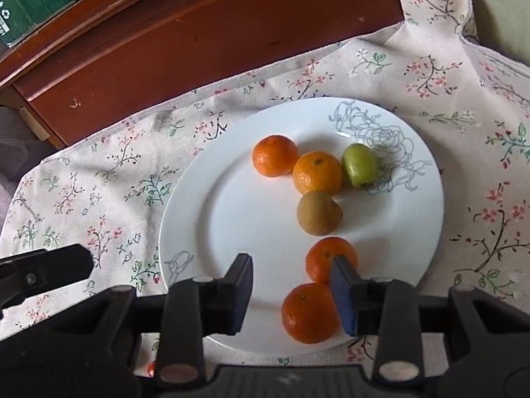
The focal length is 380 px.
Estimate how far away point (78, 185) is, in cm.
38.4
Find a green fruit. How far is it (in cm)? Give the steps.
Position in the image: (359, 164)
Endpoints: (353, 143), (368, 185)
Apparent size = sqrt((368 - 353)^2 + (185 - 143)^2) = 45 px
Physical size ≈ 3.0 cm
Distance = focal length * physical size / apparent size = 380 * 3.0 / 45 = 25.3 cm
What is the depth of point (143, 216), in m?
0.311
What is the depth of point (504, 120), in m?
0.245
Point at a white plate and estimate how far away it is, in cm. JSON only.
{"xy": [212, 219], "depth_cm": 28.1}
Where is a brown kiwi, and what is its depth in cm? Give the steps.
Position in the image: (319, 212)
Endpoints: (296, 214), (343, 214)
Apparent size = 343 - 296 = 47 px
Physical size ≈ 2.9 cm
Distance = focal length * physical size / apparent size = 380 * 2.9 / 47 = 23.4 cm
